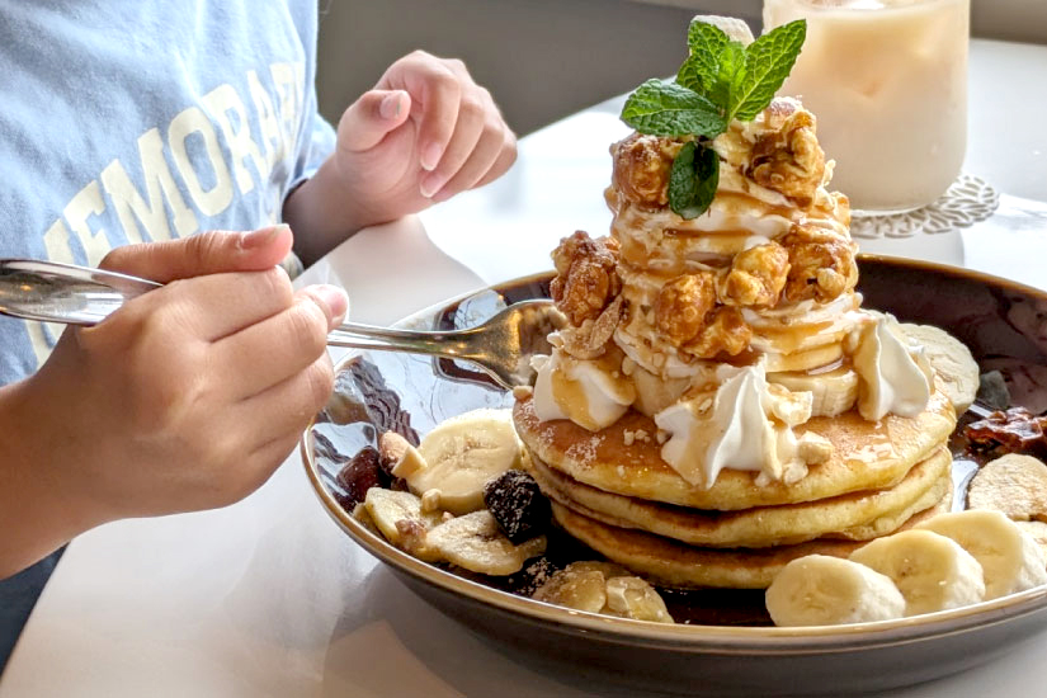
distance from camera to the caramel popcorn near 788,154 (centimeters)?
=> Close to 46.6 centimeters.
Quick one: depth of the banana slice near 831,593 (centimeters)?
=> That's 43.1 centimeters.
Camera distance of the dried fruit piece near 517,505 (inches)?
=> About 19.3 inches.
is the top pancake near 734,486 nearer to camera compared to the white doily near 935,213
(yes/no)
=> yes
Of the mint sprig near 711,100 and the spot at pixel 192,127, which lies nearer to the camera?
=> The mint sprig near 711,100, I think.
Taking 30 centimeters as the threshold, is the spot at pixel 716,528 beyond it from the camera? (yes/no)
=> yes
